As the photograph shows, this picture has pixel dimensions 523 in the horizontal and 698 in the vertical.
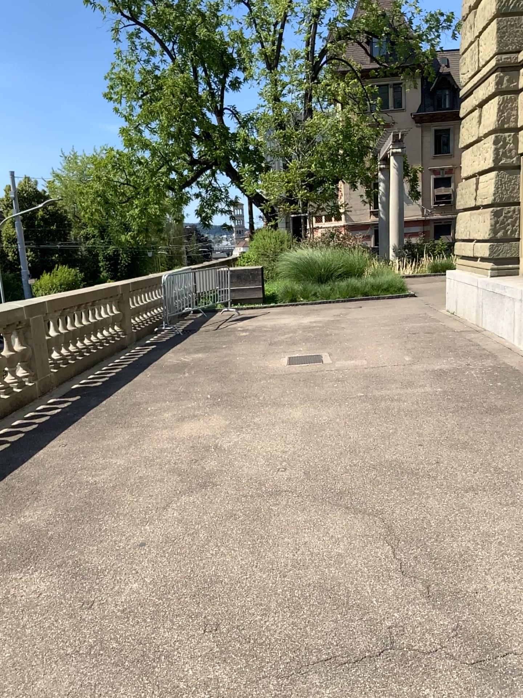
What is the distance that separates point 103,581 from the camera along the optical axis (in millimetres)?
2801

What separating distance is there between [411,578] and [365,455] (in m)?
1.47

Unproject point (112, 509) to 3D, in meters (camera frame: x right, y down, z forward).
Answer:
(-0.90, 1.02, 3.54)

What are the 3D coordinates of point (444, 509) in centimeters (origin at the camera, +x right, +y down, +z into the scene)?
(99, 91, 314)

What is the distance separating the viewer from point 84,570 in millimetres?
2910

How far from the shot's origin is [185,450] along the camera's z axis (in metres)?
4.45

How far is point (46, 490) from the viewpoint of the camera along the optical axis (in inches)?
154

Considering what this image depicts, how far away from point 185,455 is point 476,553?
2.27 meters

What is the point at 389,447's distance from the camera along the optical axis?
4.12 metres

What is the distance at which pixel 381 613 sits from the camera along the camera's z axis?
2.36m

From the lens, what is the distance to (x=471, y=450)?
3.91 m

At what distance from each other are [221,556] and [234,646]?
0.68 m

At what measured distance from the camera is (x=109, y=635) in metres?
2.39

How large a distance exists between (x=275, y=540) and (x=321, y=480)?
30.1 inches

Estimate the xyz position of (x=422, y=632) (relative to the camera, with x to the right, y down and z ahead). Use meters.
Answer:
(0.62, 1.12, 2.23)

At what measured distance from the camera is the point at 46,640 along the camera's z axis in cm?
238
